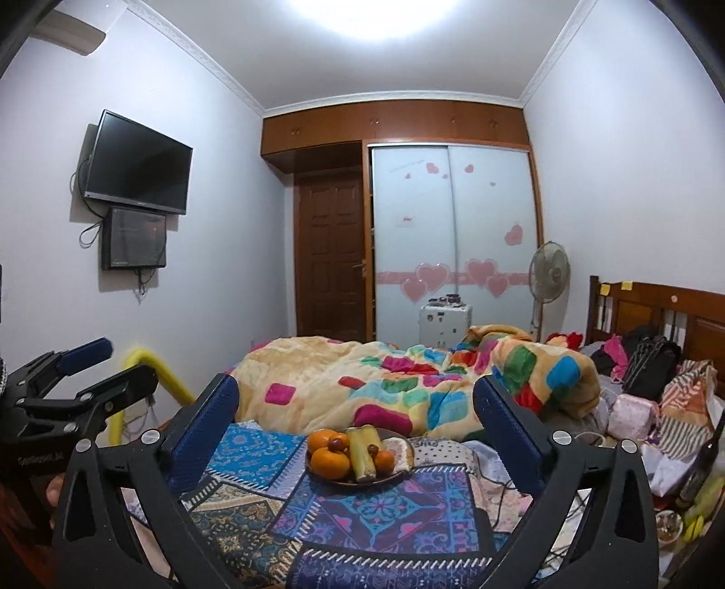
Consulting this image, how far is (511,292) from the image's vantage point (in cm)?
210.1

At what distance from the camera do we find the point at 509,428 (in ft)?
0.275

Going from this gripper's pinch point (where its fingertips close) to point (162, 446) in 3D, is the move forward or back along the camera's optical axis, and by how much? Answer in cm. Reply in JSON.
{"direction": "back", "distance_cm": 7.4}

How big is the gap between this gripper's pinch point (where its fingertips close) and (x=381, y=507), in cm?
33.7

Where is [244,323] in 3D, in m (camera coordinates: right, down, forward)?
(-0.936, 0.192, 2.256)

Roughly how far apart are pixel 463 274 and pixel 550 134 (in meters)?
1.444

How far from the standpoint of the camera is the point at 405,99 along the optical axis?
2075mm

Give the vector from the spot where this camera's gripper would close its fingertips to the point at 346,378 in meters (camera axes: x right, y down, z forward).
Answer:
(-0.029, 0.226, 0.798)

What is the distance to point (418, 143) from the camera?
211.8 cm

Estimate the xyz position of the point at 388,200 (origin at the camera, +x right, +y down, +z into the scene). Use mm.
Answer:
(286, -848, 2273)

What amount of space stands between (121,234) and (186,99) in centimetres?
107.0

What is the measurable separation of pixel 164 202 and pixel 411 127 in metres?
2.040

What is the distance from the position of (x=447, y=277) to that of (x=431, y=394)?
161.8cm

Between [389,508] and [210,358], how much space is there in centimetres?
179.4

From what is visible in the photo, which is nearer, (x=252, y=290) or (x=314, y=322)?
(x=252, y=290)

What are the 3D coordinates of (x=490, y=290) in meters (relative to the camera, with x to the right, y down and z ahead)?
(1.131, -0.087, 2.142)

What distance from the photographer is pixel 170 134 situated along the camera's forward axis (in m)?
1.215

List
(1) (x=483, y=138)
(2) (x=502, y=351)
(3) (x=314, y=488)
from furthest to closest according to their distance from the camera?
(1) (x=483, y=138) > (2) (x=502, y=351) > (3) (x=314, y=488)

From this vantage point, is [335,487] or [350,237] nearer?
[335,487]

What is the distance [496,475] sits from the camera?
0.434m

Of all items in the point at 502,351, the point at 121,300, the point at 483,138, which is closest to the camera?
the point at 502,351

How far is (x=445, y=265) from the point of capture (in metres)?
2.222

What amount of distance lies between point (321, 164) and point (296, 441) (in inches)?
112.39

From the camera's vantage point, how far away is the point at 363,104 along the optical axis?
2149 mm

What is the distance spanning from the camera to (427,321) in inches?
76.43

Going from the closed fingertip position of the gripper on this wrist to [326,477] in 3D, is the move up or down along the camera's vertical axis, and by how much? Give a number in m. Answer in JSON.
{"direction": "down", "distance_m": 0.237}
